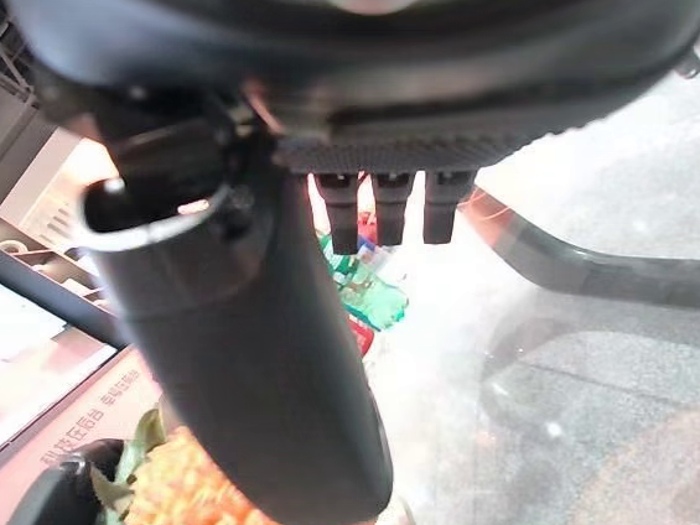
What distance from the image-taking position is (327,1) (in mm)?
40

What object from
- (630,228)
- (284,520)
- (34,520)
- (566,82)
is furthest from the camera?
(630,228)

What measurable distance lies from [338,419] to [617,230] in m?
0.320

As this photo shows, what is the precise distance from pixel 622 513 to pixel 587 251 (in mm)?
199

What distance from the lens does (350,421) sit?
0.248ft

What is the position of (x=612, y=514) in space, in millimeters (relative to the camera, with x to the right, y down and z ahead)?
(131, 126, 181)

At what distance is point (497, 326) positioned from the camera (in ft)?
1.149

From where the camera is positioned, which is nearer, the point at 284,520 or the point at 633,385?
the point at 284,520

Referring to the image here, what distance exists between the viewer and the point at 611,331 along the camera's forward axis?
251 mm

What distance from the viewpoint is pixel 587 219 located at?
336 mm

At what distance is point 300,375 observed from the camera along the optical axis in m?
0.067

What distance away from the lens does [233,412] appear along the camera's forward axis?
0.066 meters

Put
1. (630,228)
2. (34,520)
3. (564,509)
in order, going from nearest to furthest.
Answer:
(34,520) < (564,509) < (630,228)

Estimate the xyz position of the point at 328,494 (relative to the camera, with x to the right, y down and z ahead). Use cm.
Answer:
(-0.5, 5.1, 8.1)

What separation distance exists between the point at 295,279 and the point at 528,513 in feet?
0.797

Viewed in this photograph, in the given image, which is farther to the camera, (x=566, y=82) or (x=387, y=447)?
(x=387, y=447)

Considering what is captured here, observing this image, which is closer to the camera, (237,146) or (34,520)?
(237,146)

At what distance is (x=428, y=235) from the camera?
15.5 centimetres

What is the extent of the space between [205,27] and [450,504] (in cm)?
31.7

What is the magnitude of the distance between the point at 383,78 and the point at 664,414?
24.0 centimetres

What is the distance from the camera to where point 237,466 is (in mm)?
72

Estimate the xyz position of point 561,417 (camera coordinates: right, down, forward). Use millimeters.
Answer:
(138, 102, 240)
